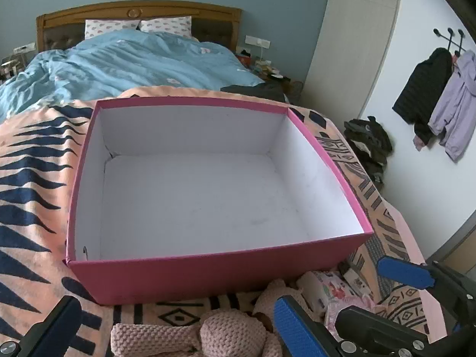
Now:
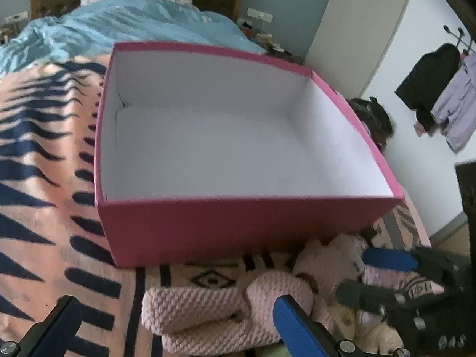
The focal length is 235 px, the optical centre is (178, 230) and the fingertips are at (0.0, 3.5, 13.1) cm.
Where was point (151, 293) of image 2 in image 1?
[116, 328]
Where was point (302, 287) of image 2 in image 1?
[248, 327]
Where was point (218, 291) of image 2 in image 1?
[173, 328]
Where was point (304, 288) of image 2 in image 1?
[251, 329]
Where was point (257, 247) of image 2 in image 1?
[224, 288]
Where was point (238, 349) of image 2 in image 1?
out of view
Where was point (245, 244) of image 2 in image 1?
[211, 286]
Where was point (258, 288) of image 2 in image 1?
[205, 328]
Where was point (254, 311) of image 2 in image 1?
[203, 346]
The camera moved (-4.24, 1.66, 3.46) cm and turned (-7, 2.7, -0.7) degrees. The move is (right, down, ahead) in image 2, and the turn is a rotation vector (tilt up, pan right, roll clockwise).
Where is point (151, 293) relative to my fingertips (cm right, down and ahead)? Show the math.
Same point in image 1: (116, 328)
Lens distortion: too large to triangulate
Depth ~ 14.5 cm
Right of the camera = (x - centre x) * depth / focal length = (151 - 178) * 14.5 / 235 = -1.7 cm
Down from the camera = (y - centre y) * depth / focal length = (293 - 230) * 14.5 / 235 = 3.9 cm
Offset = (right, down, depth) - fingertips = (-1.7, 3.9, 14.5) - (0.0, 3.5, 13.1) = (-1.7, 0.4, 1.4) cm
Would closing now pinch that exact spot? maybe
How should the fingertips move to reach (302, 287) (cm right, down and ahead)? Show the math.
Same point in image 1: (248, 327)
Lens distortion: too large to triangulate
Depth ~ 15.4 cm
Right of the camera ~ 9.2 cm
Down from the camera ~ 4.2 cm
Offset = (right, down, depth) - fingertips = (9.2, 4.2, 15.4) - (0.0, 3.5, 13.1) = (9.2, 0.7, 2.3) cm
Would closing now pinch that exact spot? no
